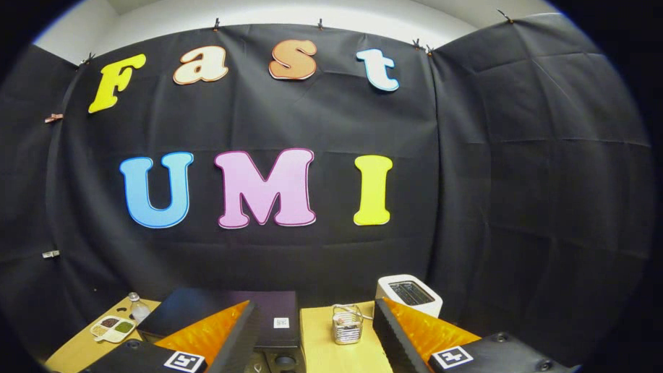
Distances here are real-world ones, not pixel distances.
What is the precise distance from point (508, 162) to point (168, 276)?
1.405 m

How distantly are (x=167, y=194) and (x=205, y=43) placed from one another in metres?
0.777

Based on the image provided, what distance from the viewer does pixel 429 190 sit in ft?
3.283

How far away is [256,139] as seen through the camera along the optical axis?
0.810 meters

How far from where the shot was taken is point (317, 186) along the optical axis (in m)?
0.862

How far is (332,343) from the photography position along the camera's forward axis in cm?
50.2

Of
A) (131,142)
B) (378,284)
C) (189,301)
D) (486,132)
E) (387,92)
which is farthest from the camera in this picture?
(387,92)

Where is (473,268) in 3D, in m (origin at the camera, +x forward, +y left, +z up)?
(0.819, -0.617, -0.378)

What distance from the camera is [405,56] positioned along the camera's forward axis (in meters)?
1.026

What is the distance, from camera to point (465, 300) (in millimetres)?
816

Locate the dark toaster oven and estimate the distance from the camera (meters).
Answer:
[270,342], 0.297 meters

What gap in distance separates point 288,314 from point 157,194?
0.689m

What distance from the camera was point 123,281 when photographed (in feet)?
2.028

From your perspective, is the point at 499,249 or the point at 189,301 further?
the point at 499,249

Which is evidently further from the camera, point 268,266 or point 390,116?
point 390,116

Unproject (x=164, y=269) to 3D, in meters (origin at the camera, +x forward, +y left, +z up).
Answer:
(0.690, 0.639, -0.356)

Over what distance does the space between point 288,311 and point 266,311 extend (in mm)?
44

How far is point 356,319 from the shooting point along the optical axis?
52.9cm
